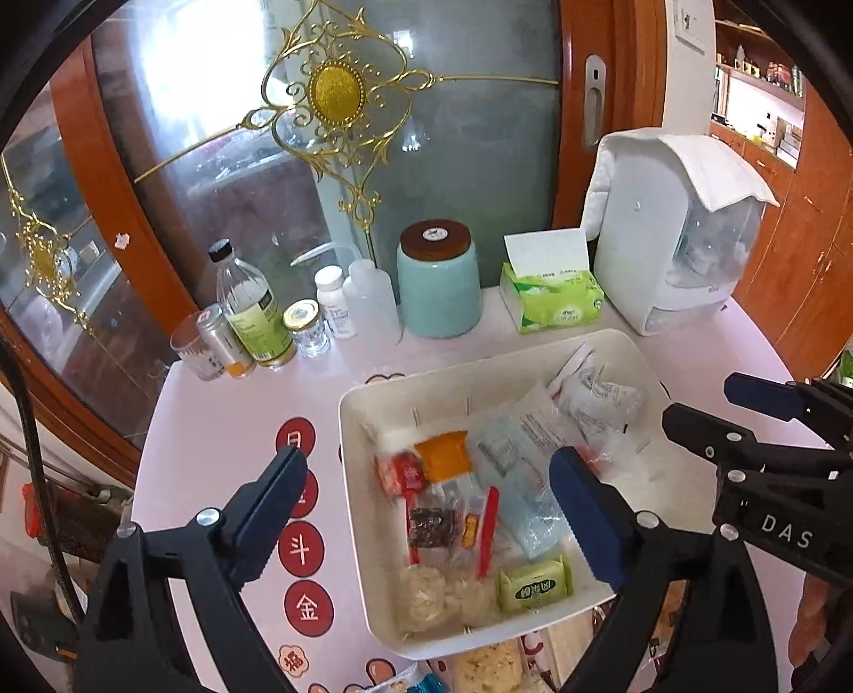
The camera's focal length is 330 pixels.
- Which lies at a shorter distance from the camera: the green tissue box or the white tray?
- the white tray
- To pick up the teal jar, how wide is it across? A rough figure will do.
- 100 millimeters
- If you measured the teal jar with a tape, what would you get along its longest side? A rough figure will do.
- 157 millimeters
- distance from the dark snack packet at column 429, row 527 to the white tray at column 480, row 365? A rough figure will do.
- 161 millimeters
- Need the closer of the pink table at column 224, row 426 and the dark snack packet to the camera.
- the dark snack packet
